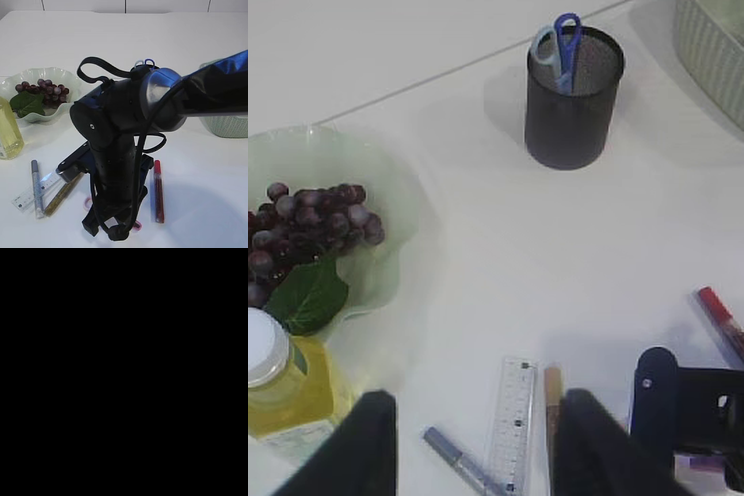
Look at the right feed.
the bottle seen at (274,386) or the grape seen at (301,229) nearest fingertips: The bottle
the silver glue pen seen at (488,491) lateral position vs fingertips: 14 mm to the right
the silver glue pen seen at (488,491) forward offset from the jaw tips along the gripper's pointing direction: 305 mm
vertical error from the gripper's centerline to the silver glue pen seen at (488,491), wrist view: 268 mm down
